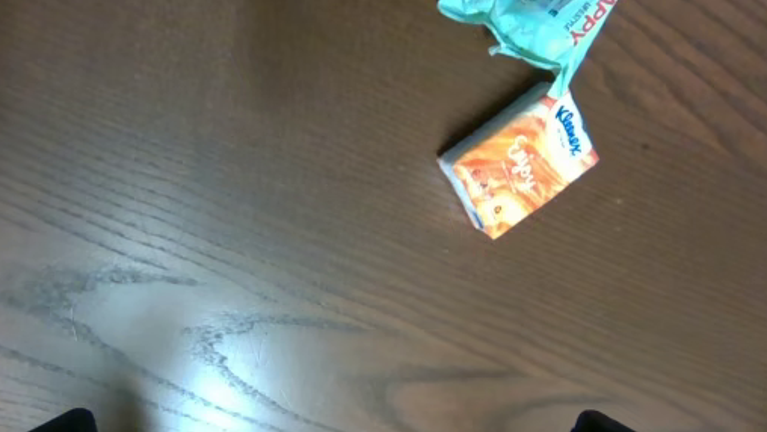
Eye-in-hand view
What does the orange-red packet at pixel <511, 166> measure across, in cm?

I'd say 7.5 centimeters.

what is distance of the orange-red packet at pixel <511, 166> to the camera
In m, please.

About 0.259 meters.

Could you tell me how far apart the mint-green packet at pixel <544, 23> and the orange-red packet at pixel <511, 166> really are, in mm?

Straight line: 69 millimeters.

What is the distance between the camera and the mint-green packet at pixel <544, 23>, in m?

Close to 0.230 meters.

